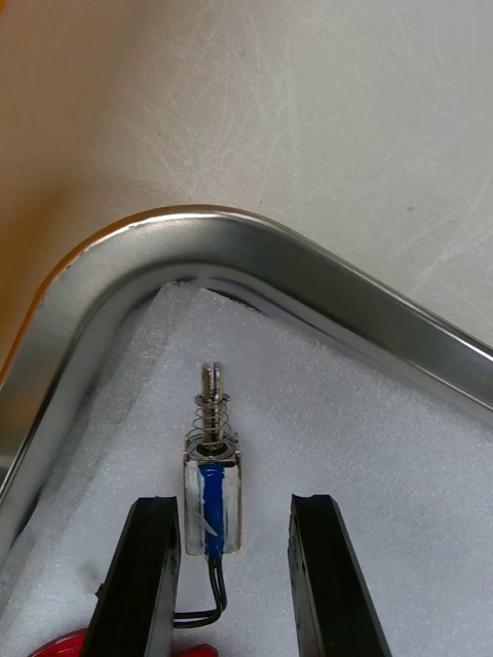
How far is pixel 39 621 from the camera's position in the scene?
0.132 metres

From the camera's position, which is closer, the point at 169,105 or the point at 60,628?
the point at 169,105

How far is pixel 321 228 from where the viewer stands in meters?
0.110

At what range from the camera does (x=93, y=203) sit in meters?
0.107

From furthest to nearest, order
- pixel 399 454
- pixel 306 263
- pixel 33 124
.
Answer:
pixel 399 454 → pixel 33 124 → pixel 306 263

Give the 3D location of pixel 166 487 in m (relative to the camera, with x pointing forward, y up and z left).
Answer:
(0.122, -0.051, 0.021)

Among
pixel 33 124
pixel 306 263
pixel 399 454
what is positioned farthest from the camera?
pixel 399 454

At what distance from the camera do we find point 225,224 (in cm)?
7.9

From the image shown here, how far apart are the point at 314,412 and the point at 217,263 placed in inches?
2.33

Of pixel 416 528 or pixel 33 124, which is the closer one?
pixel 33 124

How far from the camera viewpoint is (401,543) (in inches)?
5.10

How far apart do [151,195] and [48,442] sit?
0.068 metres

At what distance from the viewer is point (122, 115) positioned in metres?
0.102

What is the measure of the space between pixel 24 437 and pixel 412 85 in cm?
12.7

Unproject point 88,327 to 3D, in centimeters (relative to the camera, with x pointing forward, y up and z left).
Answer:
(8.5, -0.2, 3.1)

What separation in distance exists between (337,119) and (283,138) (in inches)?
0.57

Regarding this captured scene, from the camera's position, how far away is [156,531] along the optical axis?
9.1cm

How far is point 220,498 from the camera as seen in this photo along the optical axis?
10.5cm

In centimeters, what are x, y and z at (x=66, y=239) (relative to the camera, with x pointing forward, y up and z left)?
(10.8, 2.1, 4.6)

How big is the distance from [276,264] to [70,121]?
0.067 m

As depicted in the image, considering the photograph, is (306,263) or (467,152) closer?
(306,263)

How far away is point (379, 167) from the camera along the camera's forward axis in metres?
0.107

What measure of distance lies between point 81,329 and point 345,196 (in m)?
0.075
